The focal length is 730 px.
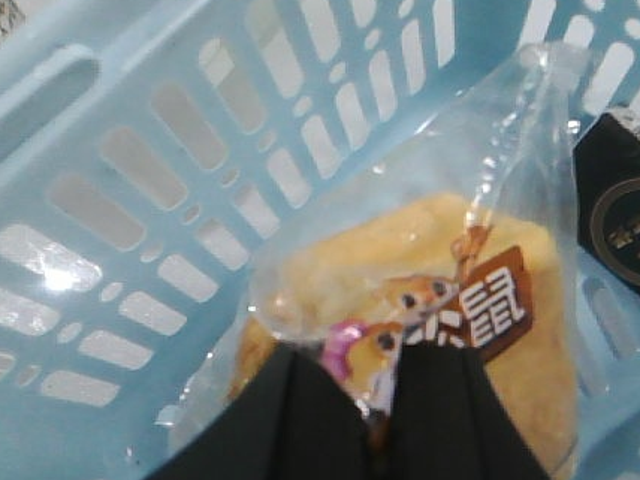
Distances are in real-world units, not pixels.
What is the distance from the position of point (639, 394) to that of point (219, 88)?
0.704ft

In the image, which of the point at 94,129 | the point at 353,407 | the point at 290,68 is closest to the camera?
the point at 353,407

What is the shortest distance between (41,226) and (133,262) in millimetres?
50

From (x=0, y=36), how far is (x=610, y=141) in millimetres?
279

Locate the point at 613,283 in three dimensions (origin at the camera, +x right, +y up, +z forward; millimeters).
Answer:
(130, -19, 318)

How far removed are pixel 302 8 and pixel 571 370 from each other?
142 millimetres

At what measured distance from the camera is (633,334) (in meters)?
0.313

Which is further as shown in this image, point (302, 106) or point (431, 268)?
point (302, 106)

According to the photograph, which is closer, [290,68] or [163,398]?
[290,68]

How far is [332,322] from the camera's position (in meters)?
0.120

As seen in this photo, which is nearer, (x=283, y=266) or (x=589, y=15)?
(x=283, y=266)

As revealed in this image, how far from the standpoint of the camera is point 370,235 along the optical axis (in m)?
0.144

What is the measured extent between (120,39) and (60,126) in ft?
0.090

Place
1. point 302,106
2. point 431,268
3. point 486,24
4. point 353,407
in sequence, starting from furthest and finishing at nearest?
point 486,24, point 302,106, point 431,268, point 353,407

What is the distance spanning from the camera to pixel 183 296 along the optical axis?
30.7 cm

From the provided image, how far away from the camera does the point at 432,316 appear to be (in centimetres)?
12.4

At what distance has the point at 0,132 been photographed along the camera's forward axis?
0.611 feet

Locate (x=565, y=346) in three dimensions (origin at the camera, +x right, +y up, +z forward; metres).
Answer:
(0.052, -0.022, 0.151)

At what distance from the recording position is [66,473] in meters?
0.281

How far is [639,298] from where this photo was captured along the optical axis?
31.4 centimetres

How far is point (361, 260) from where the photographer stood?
0.136m

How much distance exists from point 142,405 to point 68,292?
102mm

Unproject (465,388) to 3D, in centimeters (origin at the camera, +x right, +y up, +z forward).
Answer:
(2.0, -2.0, 10.0)
